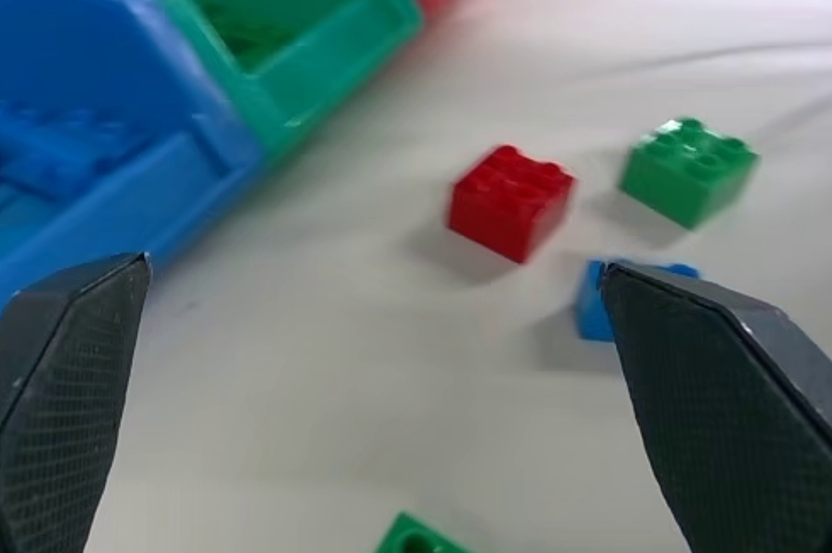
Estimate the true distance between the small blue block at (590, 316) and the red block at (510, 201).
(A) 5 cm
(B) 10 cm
A

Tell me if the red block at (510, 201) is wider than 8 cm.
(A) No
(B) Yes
A

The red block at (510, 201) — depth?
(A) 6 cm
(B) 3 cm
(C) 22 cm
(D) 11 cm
C

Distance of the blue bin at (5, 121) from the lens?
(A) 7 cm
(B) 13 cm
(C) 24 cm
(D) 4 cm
C

